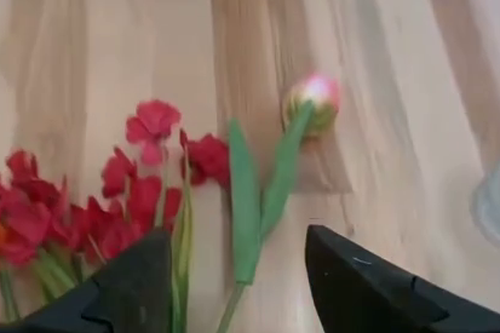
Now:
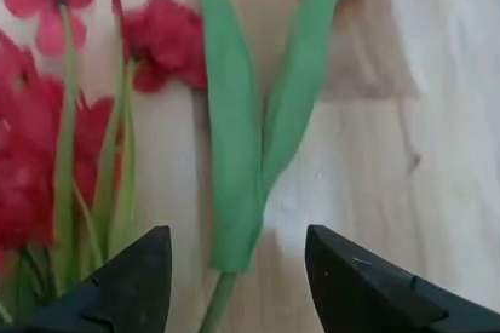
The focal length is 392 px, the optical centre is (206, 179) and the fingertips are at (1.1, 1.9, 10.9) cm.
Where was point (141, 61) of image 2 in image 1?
[194, 168]
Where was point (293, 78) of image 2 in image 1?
[278, 181]
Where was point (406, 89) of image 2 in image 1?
[345, 188]
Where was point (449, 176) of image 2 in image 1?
[372, 239]
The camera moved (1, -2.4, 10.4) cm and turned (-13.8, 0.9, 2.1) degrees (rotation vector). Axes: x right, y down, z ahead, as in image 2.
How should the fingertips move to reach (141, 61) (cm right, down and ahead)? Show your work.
Same point in image 1: (194, 168)
Lens distortion: small
Without the rotation = (194, 168) rotated by (13.8, -0.9, -2.1) degrees = (185, 72)
Shift in x = 185 - 141 = 44 px
Pixels from centre = 185 - 206 = -21 px
Depth = (focal length × move right - pixels from centre × move ahead) / shift = (392 × 1 - (-21) × 10.4) / 44 = (392 - (-218.4)) / 44 = 610.4 / 44 = 13.9 cm
Right of the camera = (x - centre x) × depth / focal length = (141 - 206) × 13.9 / 392 = -2.3 cm
Down from the camera = (y - centre y) × depth / focal length = (61 - 179) × 13.9 / 392 = -4.2 cm
Offset = (right, down, depth) - fingertips = (-2.3, -4.2, 13.9) - (1.1, 1.9, 10.9) = (-3.4, -6.1, 3.0) cm
Would the fingertips close on that exact spot? no
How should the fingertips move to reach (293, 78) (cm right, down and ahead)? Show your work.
Same point in image 1: (278, 181)
Lens distortion: small
Without the rotation = (278, 181) rotated by (13.8, -0.9, -2.1) degrees = (272, 82)
Shift in x = 272 - 293 = -21 px
Pixels from centre = 272 - 206 = 66 px
Depth = (focal length × move right - pixels from centre × move ahead) / shift = (392 × 1 - 66 × 10.4) / (-21) = (392 - 686.4) / (-21) = -294.4 / (-21) = 14.0 cm
Right of the camera = (x - centre x) × depth / focal length = (293 - 206) × 14.0 / 392 = 3.1 cm
Down from the camera = (y - centre y) × depth / focal length = (78 - 179) × 14.0 / 392 = -3.6 cm
Offset = (right, down, depth) - fingertips = (3.1, -3.6, 14.0) - (1.1, 1.9, 10.9) = (2.0, -5.5, 3.1) cm
Would the fingertips close on that exact spot? no
